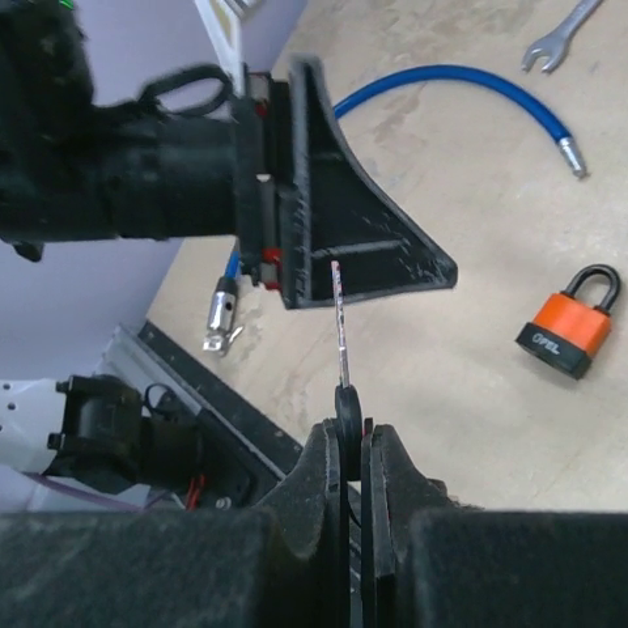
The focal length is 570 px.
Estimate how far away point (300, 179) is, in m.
0.225
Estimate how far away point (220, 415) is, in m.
0.579
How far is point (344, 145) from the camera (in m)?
0.229
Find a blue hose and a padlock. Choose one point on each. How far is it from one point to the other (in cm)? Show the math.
Blue hose: at (427, 72), depth ≈ 54.4 cm
Padlock: at (565, 332), depth ≈ 34.8 cm
Gap in the image plane ≈ 25.4 cm
Depth gap = 54.4 − 34.8 = 19.6 cm
Straight-line distance = √(gap in the image plane² + depth gap²) = √(25.4² + 19.6²) = 32.1 cm
